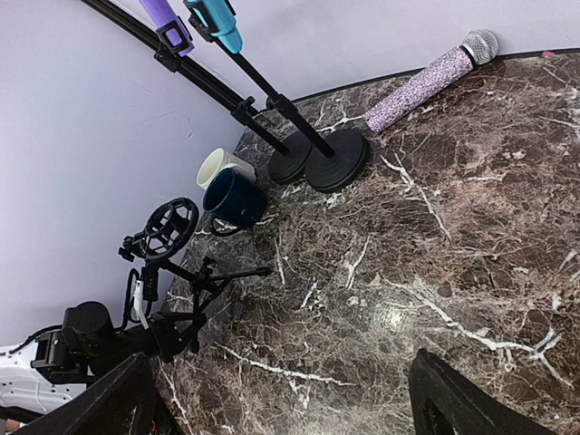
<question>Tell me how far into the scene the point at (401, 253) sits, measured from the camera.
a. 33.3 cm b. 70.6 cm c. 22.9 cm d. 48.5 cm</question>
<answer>a.</answer>
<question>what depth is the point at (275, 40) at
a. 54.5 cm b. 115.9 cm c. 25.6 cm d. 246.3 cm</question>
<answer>a.</answer>
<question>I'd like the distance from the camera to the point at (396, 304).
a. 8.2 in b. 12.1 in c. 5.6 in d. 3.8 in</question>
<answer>b.</answer>
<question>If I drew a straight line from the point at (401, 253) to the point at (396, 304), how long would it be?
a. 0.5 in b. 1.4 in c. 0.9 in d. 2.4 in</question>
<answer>d.</answer>
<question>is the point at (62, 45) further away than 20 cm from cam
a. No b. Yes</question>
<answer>b.</answer>
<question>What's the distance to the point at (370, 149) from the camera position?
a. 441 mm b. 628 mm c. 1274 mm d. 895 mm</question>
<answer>a.</answer>
